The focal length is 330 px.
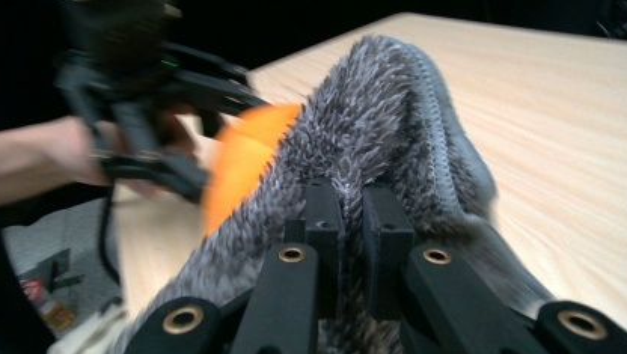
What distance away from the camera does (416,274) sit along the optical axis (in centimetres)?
6.4

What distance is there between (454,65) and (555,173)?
0.778 ft

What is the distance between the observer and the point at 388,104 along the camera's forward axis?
8.9 centimetres

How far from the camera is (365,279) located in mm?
82

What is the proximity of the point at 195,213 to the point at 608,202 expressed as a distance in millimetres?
324

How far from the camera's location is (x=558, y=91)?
347mm

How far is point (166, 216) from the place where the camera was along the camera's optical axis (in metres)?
0.31

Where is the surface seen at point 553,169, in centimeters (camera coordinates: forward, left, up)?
(26.1, -19.2, 0.6)

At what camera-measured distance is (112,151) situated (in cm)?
17.2

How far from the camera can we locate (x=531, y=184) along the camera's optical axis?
252mm

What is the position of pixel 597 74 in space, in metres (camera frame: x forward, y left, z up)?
(0.357, -0.310, 0.112)

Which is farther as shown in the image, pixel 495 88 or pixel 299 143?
pixel 495 88

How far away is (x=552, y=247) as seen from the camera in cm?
20.9

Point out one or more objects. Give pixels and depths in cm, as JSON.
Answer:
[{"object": "grey fur", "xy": [392, 125], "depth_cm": 9.0}]

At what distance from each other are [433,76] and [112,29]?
0.585ft

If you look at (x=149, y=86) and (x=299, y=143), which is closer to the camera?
(x=299, y=143)

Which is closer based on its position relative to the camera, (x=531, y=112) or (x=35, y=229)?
(x=531, y=112)

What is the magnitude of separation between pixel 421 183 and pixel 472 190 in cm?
1.6
